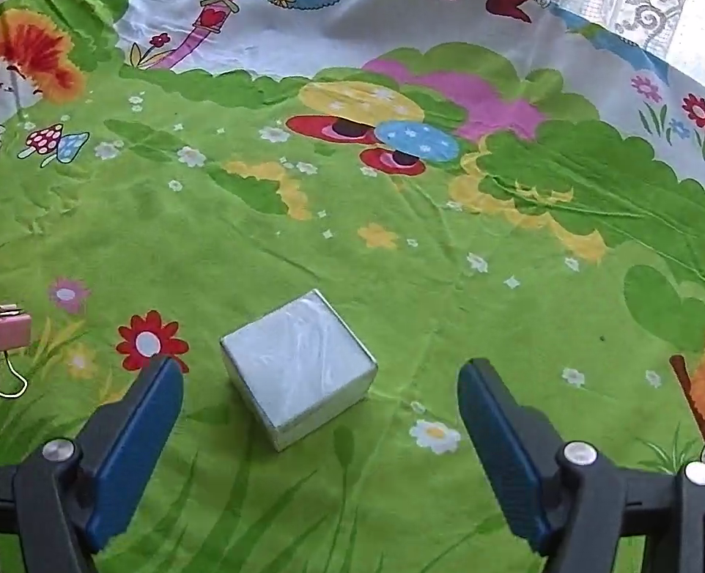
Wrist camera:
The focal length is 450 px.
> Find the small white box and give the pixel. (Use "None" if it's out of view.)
x=298, y=375
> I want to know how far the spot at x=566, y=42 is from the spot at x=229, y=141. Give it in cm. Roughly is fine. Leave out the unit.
28
